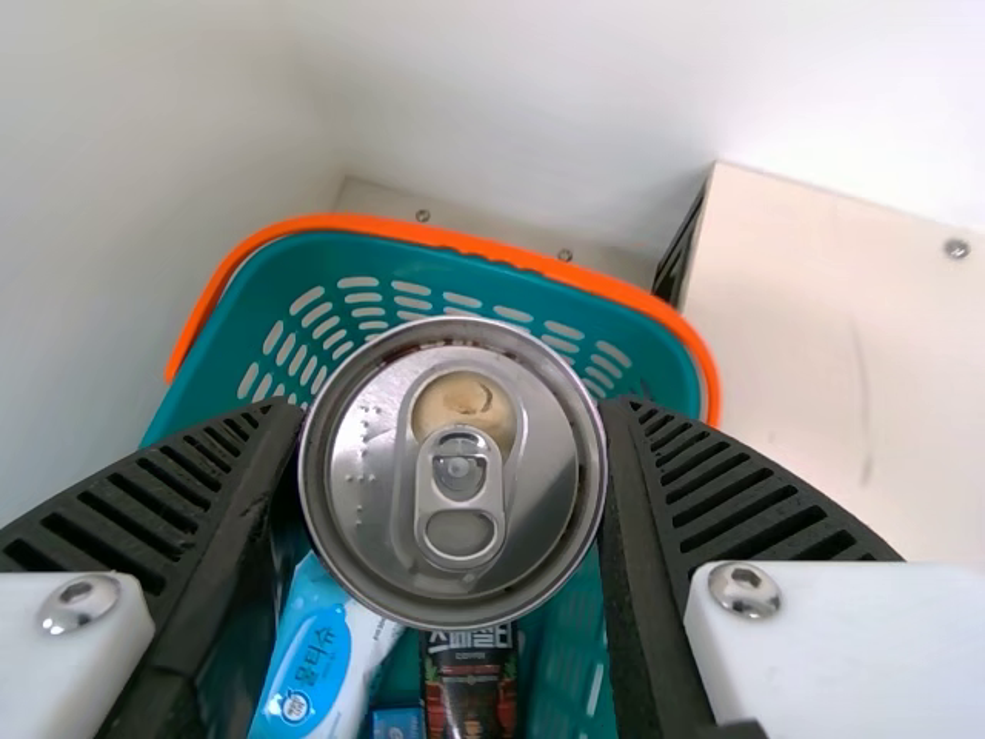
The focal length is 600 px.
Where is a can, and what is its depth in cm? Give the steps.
Pixel: (453, 462)
Edge pixels: (452, 317), (452, 628)
Size in pixels = 628 - 317 = 311 px
Real size ≈ 5.6 cm
Distance from the camera = focal length · real size / size in pixels = 600 · 5.6 / 311 = 10.8 cm
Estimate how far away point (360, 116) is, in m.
0.49
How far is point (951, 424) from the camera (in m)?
0.36
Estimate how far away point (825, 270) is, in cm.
39.5
